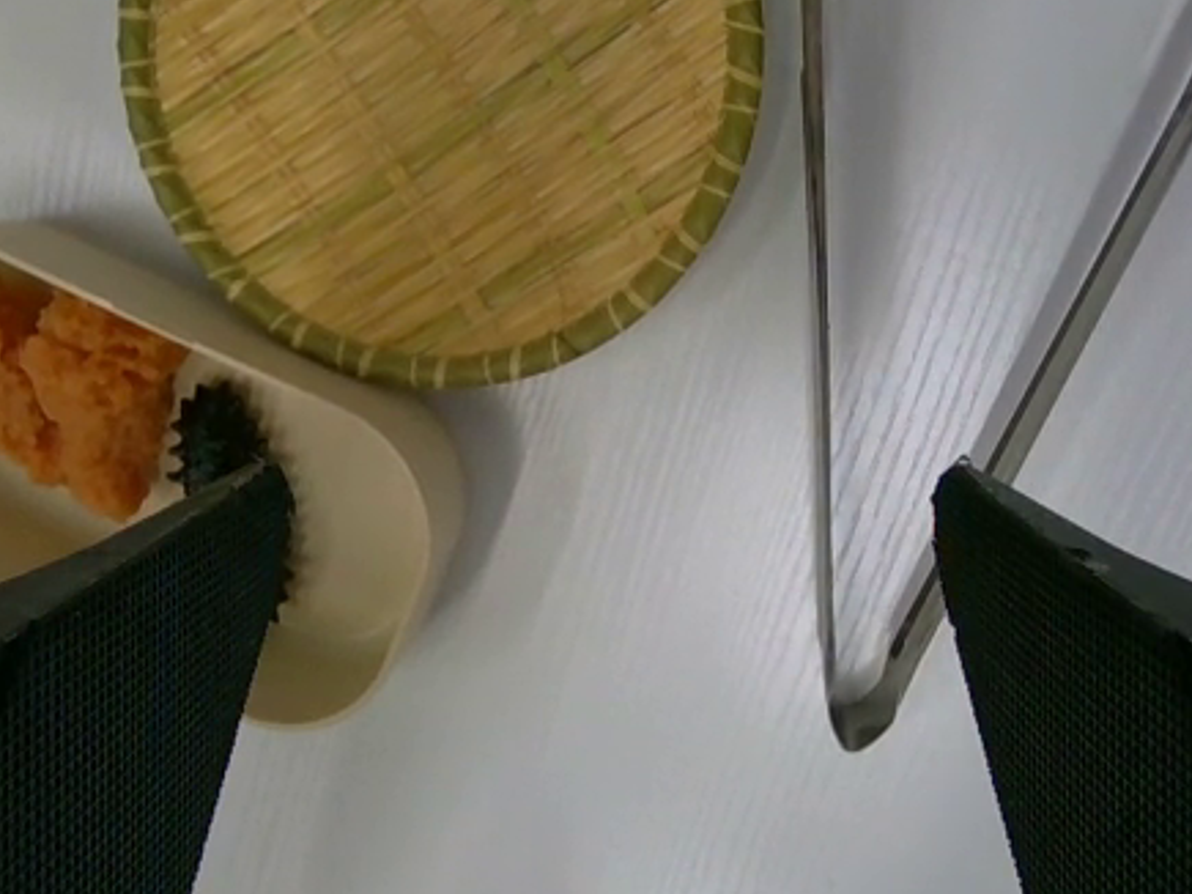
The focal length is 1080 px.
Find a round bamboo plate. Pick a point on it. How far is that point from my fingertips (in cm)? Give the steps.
Where the fingertips would meet: at (603, 484), depth: about 14.9 cm
Round bamboo plate: at (445, 20), depth: about 29.6 cm
Ahead = object depth - fingertip depth = 29.6 - 14.9 = 14.7 cm
Right of the fingertips: about -4.7 cm
Down from the fingertips: about -10.8 cm
Distance = sqrt(ahead^2 + right^2 + down^2) = sqrt(14.7^2 + (-4.7)^2 + (-10.8)^2) = 18.8 cm
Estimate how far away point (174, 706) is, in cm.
11.1
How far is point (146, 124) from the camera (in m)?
0.30
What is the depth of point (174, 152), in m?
0.30
